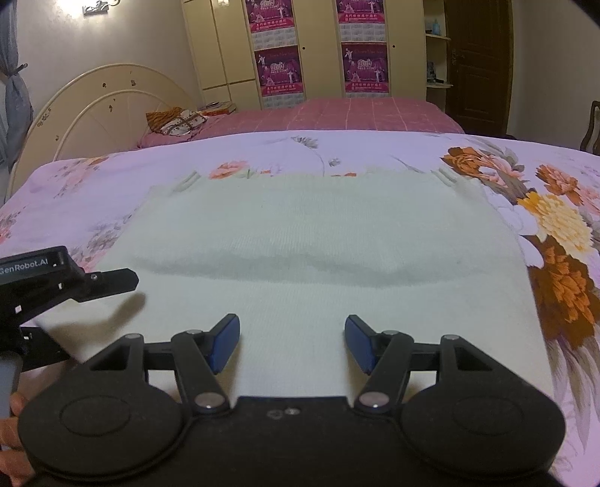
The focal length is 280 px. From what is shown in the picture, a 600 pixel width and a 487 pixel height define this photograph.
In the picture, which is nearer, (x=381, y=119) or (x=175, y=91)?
(x=381, y=119)

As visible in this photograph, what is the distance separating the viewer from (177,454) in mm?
39

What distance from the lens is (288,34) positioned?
182.4 centimetres

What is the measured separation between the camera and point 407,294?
182mm

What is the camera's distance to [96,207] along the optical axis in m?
0.38

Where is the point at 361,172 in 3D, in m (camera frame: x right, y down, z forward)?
(0.082, -0.103, 0.327)

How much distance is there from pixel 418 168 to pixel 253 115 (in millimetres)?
1814

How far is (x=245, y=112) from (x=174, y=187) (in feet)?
6.21

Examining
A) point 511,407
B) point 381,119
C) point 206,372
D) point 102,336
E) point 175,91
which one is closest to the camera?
point 511,407

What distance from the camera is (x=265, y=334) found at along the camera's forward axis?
6.99 inches

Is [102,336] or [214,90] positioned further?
[214,90]

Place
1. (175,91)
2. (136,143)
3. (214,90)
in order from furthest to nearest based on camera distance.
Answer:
(214,90) → (175,91) → (136,143)

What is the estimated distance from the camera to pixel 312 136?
437mm

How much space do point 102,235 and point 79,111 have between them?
1392mm

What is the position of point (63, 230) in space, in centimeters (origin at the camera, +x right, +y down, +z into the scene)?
(-38.7, -4.4, 34.7)

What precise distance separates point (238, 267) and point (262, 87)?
2.52 metres

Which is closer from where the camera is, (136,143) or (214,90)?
(136,143)

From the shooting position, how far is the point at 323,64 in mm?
1988

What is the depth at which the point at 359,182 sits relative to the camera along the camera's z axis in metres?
0.30

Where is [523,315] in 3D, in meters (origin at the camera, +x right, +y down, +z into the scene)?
(0.165, 0.042, 0.148)

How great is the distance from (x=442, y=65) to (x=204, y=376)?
10.443ft

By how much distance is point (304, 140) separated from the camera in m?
0.42

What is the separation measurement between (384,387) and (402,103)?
195.4 cm
